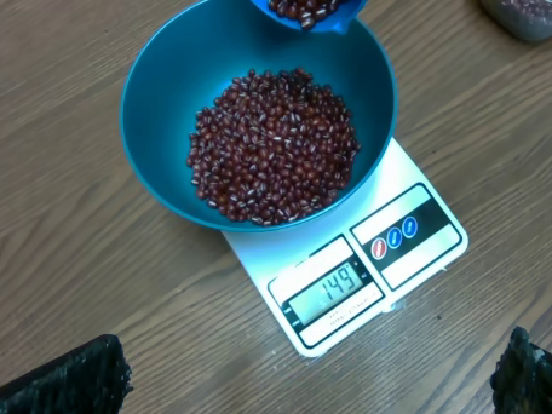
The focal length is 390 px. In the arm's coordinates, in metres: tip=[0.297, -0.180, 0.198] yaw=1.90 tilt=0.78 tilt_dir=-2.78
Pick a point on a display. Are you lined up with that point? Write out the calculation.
Display: at (329, 291)
Going straight down, the gripper lands at: (325, 352)
Error right in the image ≈ 0.003 m
Error up in the image ≈ 0.043 m
Image right, in the arm's axes = (cos(yaw), sin(yaw)) = (cos(1.90), sin(1.90)) = (-0.323, 0.946)
Image up, in the arm's axes = (-sin(yaw), cos(yaw)) = (-0.946, -0.323)
Move = error right × image right + error up × image up = 0.003 × (-0.323, 0.946) + 0.043 × (-0.946, -0.323) = (-0.042, -0.011) m
Target = tip + move = (0.297, -0.180) + (-0.042, -0.011) = (0.255, -0.191) m
Length of the move = √((-0.042)² + (-0.011)²) = 0.043 m
Lined up (within 0.02 m)? 0.043 ≥ 0.02, so no
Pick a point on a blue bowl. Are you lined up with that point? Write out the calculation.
Blue bowl: at (160, 109)
Going straight down, the gripper lands at: (325, 352)
Error right in the image ≈ -0.114 m
Error up in the image ≈ 0.159 m
Image right, in the arm's axes = (cos(yaw), sin(yaw)) = (cos(1.90), sin(1.90)) = (-0.323, 0.946)
Image up, in the arm's axes = (-sin(yaw), cos(yaw)) = (-0.946, -0.323)
Move = error right × image right + error up × image up = -0.114 × (-0.323, 0.946) + 0.159 × (-0.946, -0.323) = (-0.114, -0.159) m
Target = tip + move = (0.297, -0.180) + (-0.114, -0.159) = (0.183, -0.339) m
Length of the move = √((-0.114)² + (-0.159)²) = 0.196 m
Lined up (within 0.02 m)? 0.196 ≥ 0.02, so no
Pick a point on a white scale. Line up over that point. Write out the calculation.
White scale: at (415, 247)
Going straight down, the gripper lands at: (325, 352)
Error right in the image ≈ 0.067 m
Error up in the image ≈ 0.075 m
Image right, in the arm's axes = (cos(yaw), sin(yaw)) = (cos(1.90), sin(1.90)) = (-0.323, 0.946)
Image up, in the arm's axes = (-sin(yaw), cos(yaw)) = (-0.946, -0.323)
Move = error right × image right + error up × image up = 0.067 × (-0.323, 0.946) + 0.075 × (-0.946, -0.323) = (-0.093, 0.039) m
Target = tip + move = (0.297, -0.180) + (-0.093, 0.039) = (0.204, -0.141) m
Length of the move = √((-0.093)² + 0.039²) = 0.101 m
Already lined up (within 0.02 m)? 0.101 ≥ 0.02, so no
